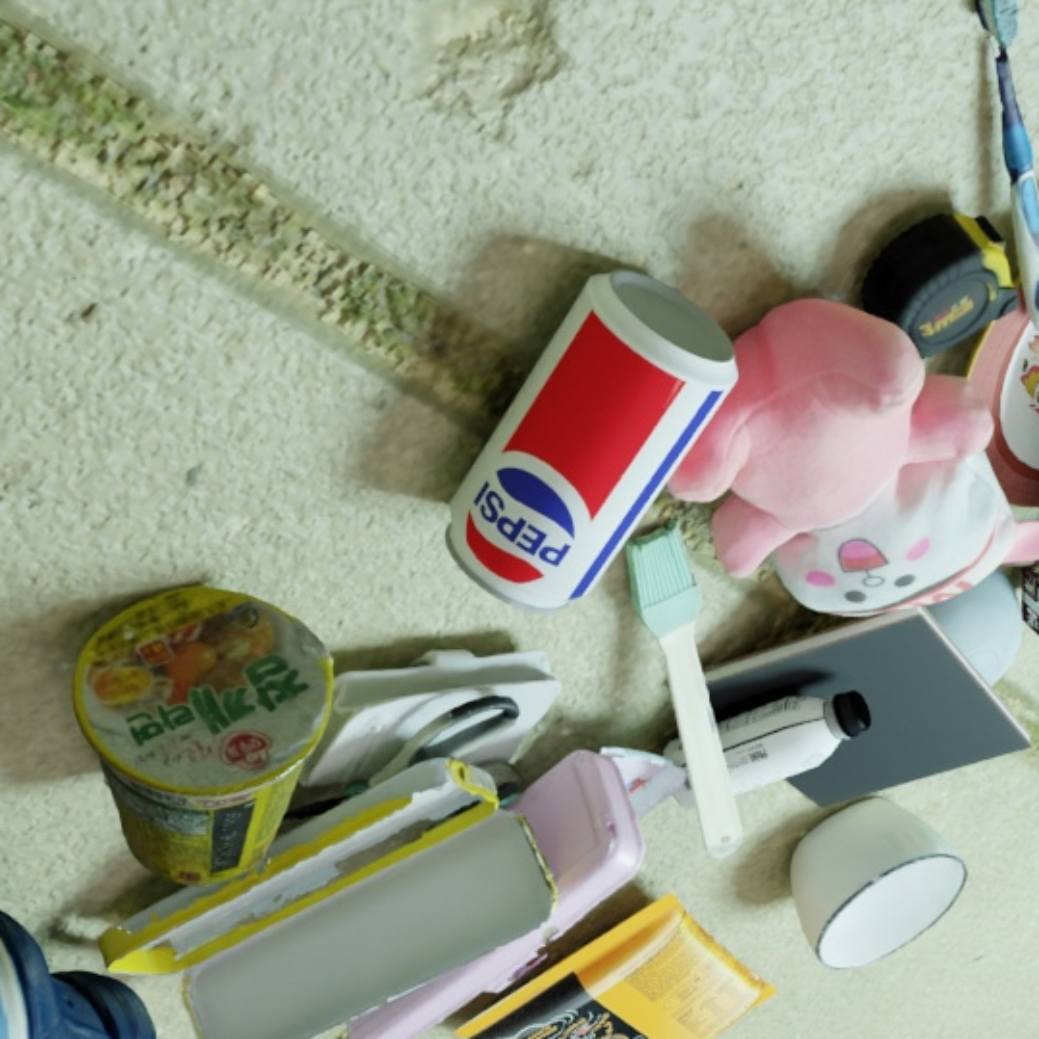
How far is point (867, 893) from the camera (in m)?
1.125
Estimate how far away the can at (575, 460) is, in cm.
72.2
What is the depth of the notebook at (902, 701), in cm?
100.2
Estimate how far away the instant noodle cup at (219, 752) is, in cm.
73.8
